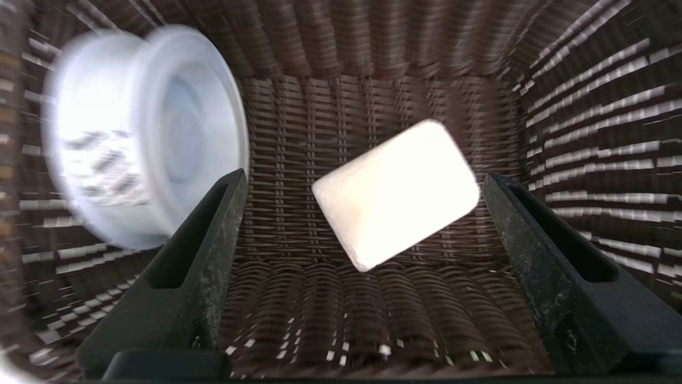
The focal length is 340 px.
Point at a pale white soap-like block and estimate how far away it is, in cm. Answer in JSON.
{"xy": [403, 190], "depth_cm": 19.6}
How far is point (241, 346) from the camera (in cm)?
15.7
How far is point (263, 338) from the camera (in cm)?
16.2
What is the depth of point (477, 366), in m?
0.139
